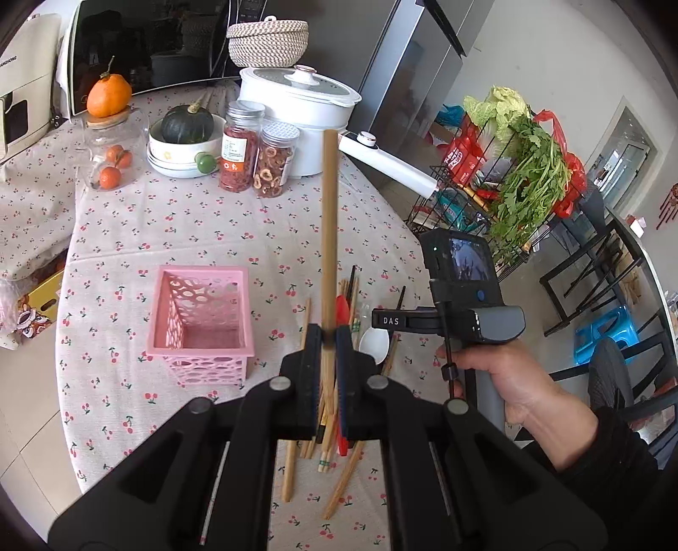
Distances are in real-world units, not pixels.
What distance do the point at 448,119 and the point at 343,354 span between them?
2.73m

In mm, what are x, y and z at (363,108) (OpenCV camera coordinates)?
(95, -420, 596)

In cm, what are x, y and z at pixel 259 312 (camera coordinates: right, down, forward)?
(-7.9, 5.2, 29.3)

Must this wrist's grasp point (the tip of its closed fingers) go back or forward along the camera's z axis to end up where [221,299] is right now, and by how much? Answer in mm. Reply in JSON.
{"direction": "forward", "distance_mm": 92}

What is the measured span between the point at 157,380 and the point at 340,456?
0.650ft

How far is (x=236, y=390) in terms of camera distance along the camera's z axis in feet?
0.75

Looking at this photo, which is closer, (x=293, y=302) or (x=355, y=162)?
(x=293, y=302)

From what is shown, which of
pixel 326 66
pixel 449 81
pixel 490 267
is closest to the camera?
pixel 490 267

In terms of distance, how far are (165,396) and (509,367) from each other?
1.033 ft

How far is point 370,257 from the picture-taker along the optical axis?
0.41 metres

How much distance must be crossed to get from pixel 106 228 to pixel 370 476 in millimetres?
461

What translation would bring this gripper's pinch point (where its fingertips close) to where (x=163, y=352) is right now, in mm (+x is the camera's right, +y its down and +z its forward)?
(-107, 21, 9)

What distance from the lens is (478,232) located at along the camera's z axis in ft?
1.61

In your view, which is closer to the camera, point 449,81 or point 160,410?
point 160,410

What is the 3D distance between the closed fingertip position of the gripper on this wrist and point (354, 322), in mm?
198

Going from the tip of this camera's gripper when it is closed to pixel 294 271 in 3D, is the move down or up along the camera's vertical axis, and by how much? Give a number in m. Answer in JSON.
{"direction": "up", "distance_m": 0.029}

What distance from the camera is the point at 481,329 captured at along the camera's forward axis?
168 millimetres

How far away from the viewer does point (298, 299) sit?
1.055 ft

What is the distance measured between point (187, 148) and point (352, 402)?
0.41m

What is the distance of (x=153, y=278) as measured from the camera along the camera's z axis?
0.27 m

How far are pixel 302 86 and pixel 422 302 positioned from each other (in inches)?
15.98

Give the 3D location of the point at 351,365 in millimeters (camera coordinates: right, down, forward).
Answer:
(8, 34, 84)

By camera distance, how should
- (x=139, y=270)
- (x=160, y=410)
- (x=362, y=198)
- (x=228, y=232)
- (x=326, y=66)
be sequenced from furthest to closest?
1. (x=326, y=66)
2. (x=362, y=198)
3. (x=228, y=232)
4. (x=139, y=270)
5. (x=160, y=410)

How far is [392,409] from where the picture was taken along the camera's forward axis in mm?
63

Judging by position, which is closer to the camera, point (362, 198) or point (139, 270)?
point (139, 270)

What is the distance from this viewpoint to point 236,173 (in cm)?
38.2

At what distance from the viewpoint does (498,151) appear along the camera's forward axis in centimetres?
39.4
